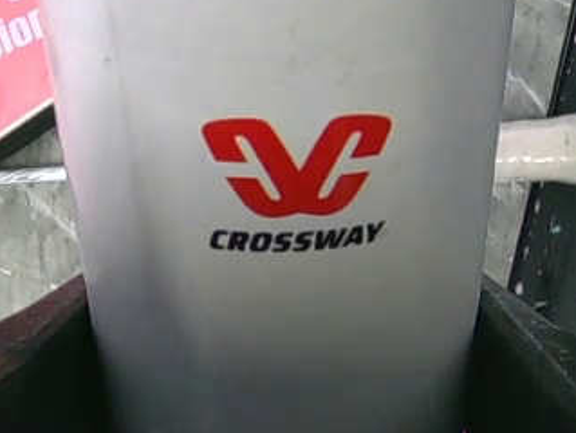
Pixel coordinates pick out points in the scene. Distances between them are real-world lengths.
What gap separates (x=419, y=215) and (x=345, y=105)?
1.8 cm

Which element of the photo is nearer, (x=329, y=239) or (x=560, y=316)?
(x=329, y=239)

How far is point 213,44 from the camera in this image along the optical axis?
0.241 ft

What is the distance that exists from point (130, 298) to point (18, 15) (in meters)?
0.28

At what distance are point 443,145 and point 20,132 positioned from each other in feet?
0.96

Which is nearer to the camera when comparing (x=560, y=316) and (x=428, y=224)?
(x=428, y=224)

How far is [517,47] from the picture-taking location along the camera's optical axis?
331mm

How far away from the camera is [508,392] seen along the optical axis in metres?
0.10

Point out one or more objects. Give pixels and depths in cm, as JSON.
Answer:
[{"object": "long white tube", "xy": [295, 119], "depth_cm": 7.7}]

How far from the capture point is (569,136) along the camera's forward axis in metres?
0.29

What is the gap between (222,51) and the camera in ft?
0.24

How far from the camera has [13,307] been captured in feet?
1.17

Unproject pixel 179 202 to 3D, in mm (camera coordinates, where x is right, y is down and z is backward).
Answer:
(-12, -2, -83)

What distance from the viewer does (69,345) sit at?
107mm

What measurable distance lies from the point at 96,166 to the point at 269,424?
0.134ft

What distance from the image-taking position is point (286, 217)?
0.270ft

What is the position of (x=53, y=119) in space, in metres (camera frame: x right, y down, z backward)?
(-0.111, -0.046, -0.339)
